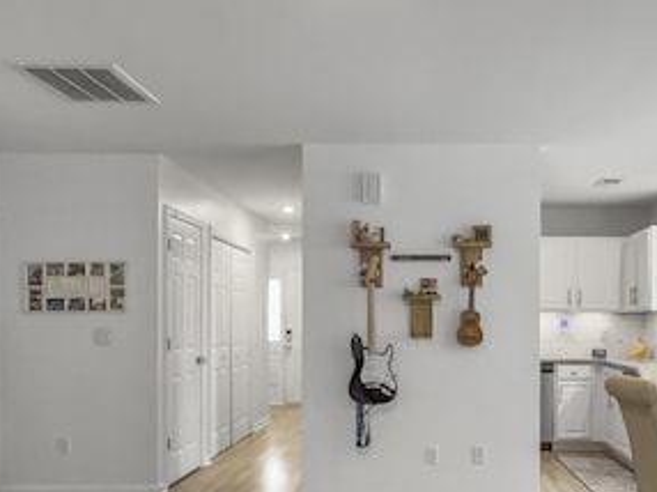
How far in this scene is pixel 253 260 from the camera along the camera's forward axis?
8245mm

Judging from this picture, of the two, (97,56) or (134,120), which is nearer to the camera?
(97,56)

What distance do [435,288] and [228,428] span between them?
3.38 meters

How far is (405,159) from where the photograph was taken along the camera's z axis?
479 centimetres

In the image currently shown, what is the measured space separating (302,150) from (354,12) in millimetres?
2196

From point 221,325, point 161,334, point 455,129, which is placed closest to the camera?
point 455,129

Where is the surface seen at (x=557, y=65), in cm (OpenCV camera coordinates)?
(110, -85, 328)

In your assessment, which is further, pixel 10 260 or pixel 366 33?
pixel 10 260

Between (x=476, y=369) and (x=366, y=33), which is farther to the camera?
(x=476, y=369)

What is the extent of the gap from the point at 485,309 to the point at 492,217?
630 mm

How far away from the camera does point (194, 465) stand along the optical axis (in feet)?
19.7

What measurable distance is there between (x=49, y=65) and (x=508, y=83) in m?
2.22

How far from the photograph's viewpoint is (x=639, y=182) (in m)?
5.93

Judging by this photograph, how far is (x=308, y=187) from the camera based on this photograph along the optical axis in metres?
4.86

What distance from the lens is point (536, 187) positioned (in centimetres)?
470

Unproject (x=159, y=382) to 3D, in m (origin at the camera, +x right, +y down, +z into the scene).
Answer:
(-1.21, 1.03, 5.33)

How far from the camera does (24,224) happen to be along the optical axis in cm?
557

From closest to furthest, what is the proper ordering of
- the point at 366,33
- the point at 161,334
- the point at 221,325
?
1. the point at 366,33
2. the point at 161,334
3. the point at 221,325

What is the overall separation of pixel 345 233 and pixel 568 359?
9.83ft

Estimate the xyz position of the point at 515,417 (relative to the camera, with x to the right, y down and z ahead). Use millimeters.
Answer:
(1283, 1169, 4531)

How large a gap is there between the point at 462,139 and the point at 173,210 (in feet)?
7.86

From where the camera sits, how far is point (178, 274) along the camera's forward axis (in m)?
5.81

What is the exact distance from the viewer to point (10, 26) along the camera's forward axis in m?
3.22
